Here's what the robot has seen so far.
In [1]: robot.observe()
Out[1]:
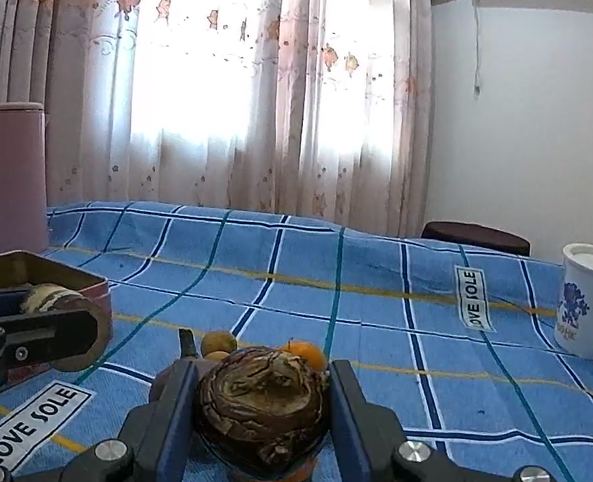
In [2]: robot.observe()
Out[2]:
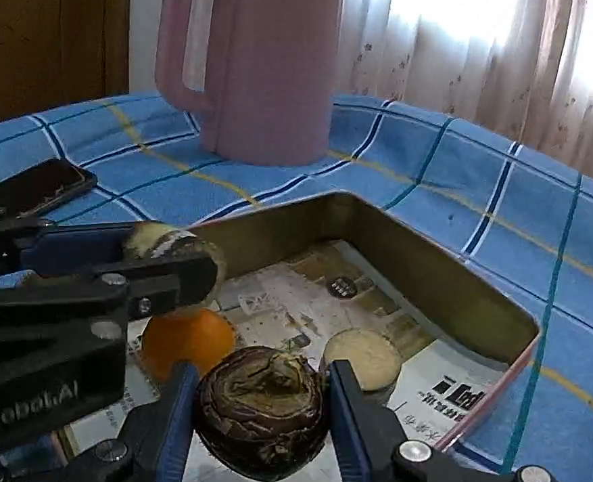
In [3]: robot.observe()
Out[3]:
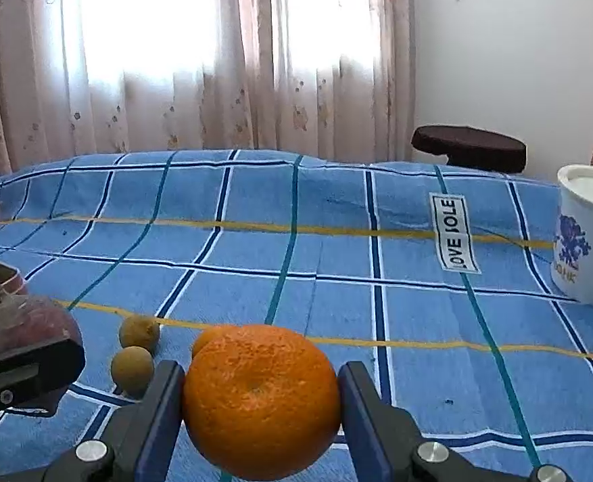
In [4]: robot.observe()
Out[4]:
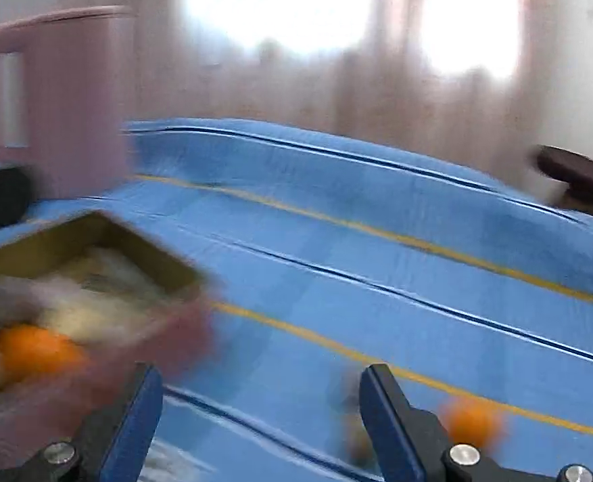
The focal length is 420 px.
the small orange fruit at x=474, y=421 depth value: 17.6 cm
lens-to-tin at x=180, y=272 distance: 25.1 cm
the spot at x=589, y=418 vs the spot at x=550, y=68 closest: the spot at x=589, y=418
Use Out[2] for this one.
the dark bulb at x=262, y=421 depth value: 9.6 cm
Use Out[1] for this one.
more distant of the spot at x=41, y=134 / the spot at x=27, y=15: the spot at x=27, y=15
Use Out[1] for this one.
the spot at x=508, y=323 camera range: 40.6 cm
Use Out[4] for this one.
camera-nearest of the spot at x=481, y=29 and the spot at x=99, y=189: the spot at x=99, y=189
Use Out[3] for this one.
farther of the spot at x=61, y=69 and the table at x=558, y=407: the spot at x=61, y=69
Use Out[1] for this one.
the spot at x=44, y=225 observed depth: 51.8 cm
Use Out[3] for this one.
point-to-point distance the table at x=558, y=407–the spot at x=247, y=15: 151.6 cm
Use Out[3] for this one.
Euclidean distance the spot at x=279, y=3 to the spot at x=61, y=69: 90.6 cm
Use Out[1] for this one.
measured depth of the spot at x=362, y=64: 197.3 cm
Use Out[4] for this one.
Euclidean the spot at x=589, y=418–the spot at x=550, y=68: 249.0 cm
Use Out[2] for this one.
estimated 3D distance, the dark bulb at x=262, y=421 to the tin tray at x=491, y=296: 14.4 cm
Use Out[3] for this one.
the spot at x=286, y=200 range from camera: 41.9 cm
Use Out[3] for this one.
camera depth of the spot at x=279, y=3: 147.6 cm
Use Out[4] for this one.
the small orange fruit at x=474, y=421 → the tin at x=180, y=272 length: 19.0 cm
